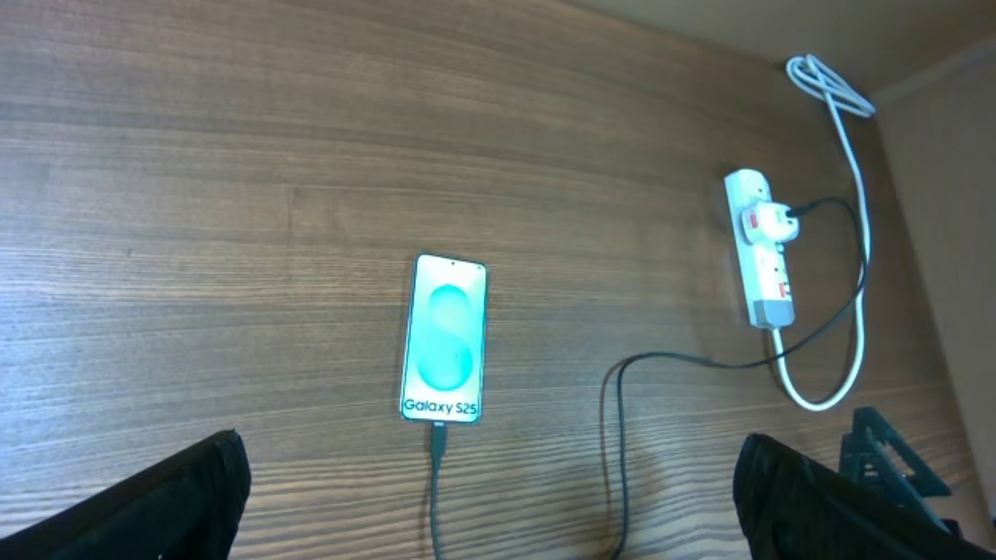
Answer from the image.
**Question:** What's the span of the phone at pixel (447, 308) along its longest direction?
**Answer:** 5.7 inches

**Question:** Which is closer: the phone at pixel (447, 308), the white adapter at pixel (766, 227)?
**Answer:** the phone

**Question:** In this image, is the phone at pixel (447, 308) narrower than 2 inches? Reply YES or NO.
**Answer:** NO

